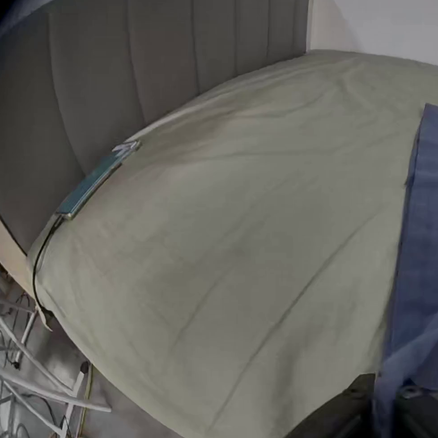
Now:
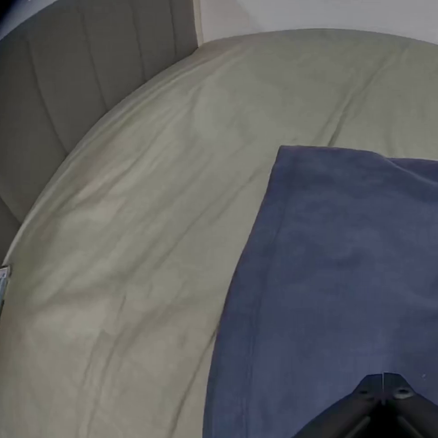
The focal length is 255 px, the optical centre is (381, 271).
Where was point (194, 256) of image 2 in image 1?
[385, 154]
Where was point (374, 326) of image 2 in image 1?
out of view
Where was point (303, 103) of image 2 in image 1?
[428, 106]
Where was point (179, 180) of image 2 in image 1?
[357, 121]
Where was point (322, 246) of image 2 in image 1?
out of view
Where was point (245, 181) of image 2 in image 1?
[408, 133]
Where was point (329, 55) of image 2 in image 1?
[430, 81]
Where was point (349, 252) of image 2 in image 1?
out of view
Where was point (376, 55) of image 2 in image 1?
out of view
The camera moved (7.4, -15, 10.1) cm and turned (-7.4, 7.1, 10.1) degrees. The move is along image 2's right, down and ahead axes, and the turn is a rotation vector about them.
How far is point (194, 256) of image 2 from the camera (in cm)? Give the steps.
Match in image 1: (385, 154)
Lens distortion: too large to triangulate
Depth ≈ 14.4 cm
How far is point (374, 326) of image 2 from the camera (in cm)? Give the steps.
Match in image 1: out of view, so can't triangulate
Depth ≈ 14.4 cm
